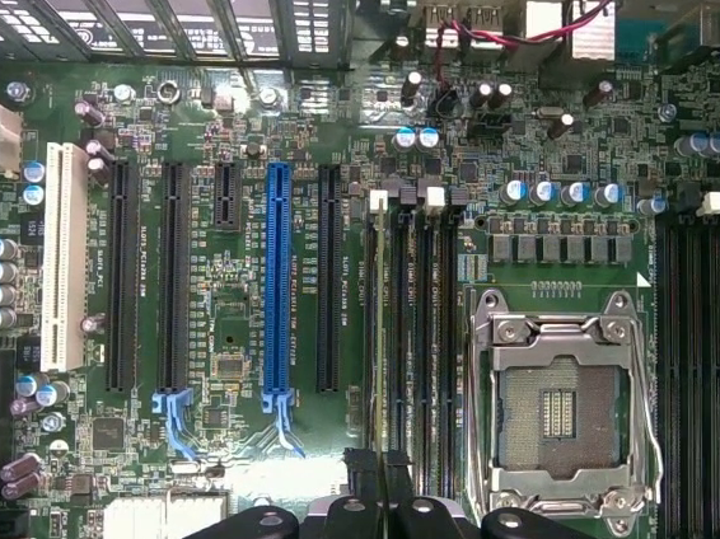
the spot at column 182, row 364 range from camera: 198 mm.
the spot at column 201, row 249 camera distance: 203 mm.
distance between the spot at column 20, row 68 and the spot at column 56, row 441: 151 mm.
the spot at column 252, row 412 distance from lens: 200 mm.
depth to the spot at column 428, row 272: 207 mm.
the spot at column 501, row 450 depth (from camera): 203 mm.
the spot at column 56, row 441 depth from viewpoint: 194 mm.
